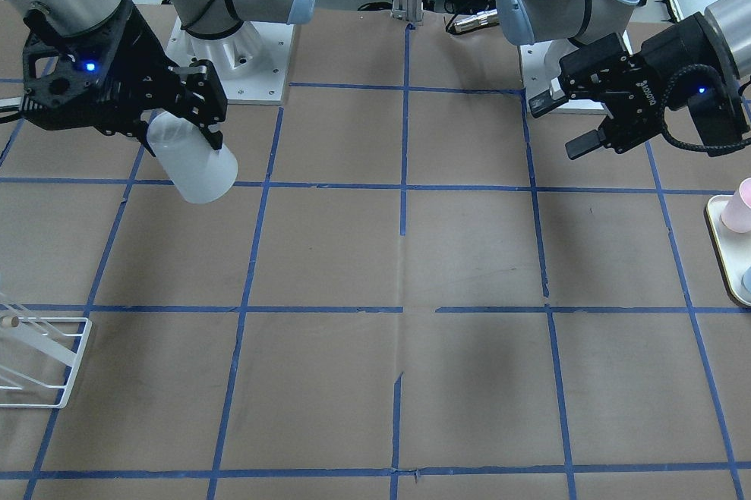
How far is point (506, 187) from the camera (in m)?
0.982
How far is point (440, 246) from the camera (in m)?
0.910
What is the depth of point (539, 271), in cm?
89.9
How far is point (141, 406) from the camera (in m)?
0.759
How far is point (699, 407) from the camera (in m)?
0.797
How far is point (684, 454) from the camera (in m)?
0.761
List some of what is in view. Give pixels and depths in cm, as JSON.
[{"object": "white wire cup rack", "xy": [64, 338], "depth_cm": 79.7}]
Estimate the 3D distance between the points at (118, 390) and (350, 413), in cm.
33.9
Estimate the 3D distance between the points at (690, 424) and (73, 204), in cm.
106.7
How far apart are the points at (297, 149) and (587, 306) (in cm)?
59.6
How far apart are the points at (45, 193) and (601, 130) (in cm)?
94.1
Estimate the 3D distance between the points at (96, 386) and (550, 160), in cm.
83.4
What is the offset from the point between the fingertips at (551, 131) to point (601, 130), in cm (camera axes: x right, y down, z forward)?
5.8, -0.5, 1.8
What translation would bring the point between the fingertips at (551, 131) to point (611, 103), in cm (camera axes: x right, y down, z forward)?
5.1, -2.0, -4.3
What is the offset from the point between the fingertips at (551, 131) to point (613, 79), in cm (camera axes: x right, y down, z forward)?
4.5, -3.8, -6.4
